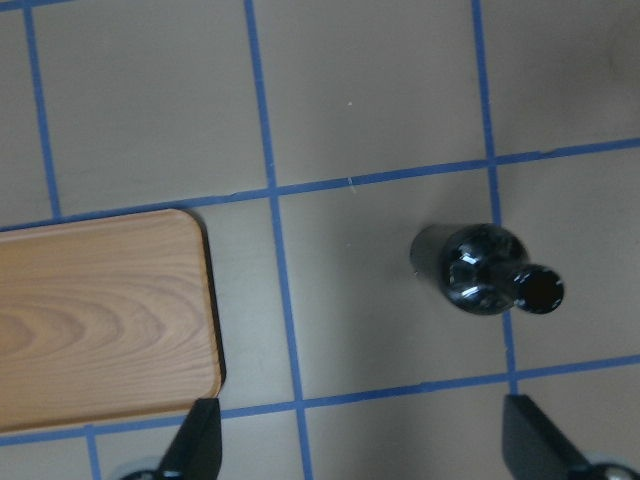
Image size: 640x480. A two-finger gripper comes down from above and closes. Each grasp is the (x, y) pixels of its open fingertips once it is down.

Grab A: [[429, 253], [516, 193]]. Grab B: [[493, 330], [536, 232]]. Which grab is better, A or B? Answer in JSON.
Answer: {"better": "B", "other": "misses"}

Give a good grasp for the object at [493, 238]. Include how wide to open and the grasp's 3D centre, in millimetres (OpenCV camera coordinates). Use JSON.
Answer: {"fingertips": [[498, 318], [526, 243]], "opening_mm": 51, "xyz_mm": [120, 27, 295]}

